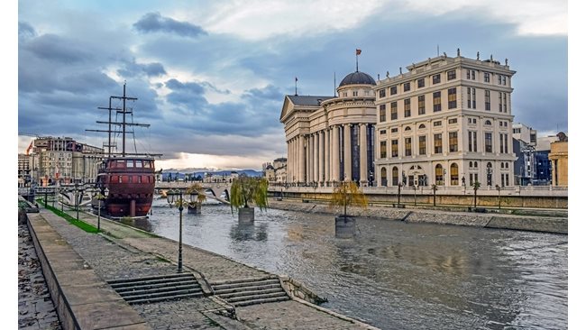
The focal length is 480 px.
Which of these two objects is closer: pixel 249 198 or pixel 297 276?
pixel 297 276

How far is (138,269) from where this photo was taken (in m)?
22.1

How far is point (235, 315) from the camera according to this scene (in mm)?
16344

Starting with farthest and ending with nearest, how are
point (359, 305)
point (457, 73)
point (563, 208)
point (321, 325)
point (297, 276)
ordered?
point (457, 73), point (563, 208), point (297, 276), point (359, 305), point (321, 325)

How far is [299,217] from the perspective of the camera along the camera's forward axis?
72.8 meters

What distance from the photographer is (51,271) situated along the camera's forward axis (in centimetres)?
1744

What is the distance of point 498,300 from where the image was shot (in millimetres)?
20859

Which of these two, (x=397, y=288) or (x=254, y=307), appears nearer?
(x=254, y=307)

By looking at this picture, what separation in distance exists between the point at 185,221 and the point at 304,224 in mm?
20099

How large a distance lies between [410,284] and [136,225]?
44.5 metres

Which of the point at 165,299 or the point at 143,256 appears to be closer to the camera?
the point at 165,299

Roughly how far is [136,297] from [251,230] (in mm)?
35804

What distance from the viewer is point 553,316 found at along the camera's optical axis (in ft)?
61.4

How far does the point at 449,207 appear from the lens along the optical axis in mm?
62094

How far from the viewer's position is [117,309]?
12289mm

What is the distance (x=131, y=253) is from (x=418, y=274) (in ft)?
53.8

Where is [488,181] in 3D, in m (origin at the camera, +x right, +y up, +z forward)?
(32.43, -2.77, 79.50)

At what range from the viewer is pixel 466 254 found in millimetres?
33875

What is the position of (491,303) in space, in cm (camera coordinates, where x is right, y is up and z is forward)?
(848, -591, 2042)

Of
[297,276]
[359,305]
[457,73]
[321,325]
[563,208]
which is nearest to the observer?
[321,325]

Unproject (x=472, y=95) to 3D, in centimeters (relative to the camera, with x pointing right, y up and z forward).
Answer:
(2962, 1151, 7881)

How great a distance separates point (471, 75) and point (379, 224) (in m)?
35.7

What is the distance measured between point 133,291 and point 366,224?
140 ft
